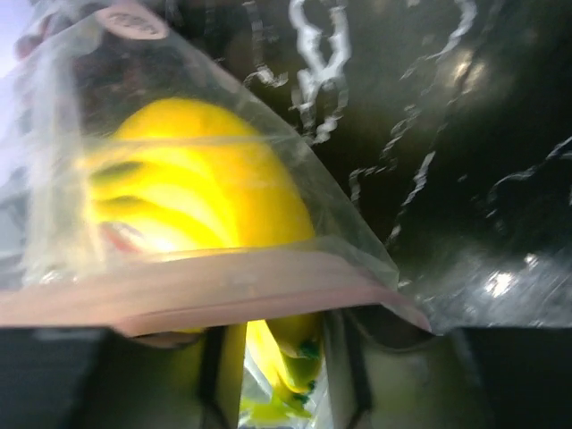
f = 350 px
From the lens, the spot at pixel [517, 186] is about 3.6 inches away.
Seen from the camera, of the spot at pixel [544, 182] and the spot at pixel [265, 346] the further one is the spot at pixel [265, 346].
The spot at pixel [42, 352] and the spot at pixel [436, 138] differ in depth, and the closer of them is the spot at pixel [42, 352].
